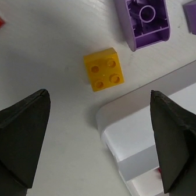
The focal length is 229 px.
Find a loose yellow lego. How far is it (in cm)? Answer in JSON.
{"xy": [103, 69], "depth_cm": 21.2}
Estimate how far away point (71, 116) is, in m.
0.245
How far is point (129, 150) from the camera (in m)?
0.272
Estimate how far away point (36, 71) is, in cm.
22.1
